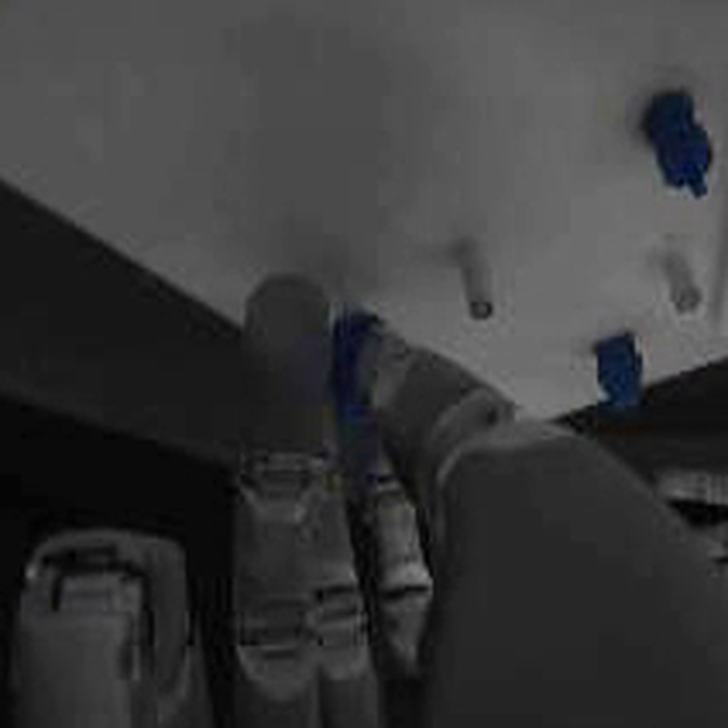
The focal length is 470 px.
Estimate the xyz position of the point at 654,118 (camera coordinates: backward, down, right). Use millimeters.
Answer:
(-99, -54, 68)

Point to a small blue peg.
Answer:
[348, 355]

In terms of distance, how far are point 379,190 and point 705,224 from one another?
0.356 feet

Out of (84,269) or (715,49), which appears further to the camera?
(84,269)

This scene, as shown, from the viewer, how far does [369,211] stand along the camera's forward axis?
0.128 m

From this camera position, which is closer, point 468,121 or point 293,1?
point 293,1

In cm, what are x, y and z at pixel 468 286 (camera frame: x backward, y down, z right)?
(-13.8, -1.9, 3.1)

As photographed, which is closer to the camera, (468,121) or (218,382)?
(468,121)

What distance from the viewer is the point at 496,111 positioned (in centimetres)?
10.5

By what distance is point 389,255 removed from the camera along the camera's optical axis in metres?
0.143

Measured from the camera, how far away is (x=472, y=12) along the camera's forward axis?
0.086 metres

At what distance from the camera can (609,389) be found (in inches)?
7.22

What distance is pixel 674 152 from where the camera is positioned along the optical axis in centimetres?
9.3

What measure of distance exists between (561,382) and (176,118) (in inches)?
7.53

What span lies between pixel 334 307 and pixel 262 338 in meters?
0.029

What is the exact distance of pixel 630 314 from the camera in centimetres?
17.4

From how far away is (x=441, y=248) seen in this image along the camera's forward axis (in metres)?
0.142

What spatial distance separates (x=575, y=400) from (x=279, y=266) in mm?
171
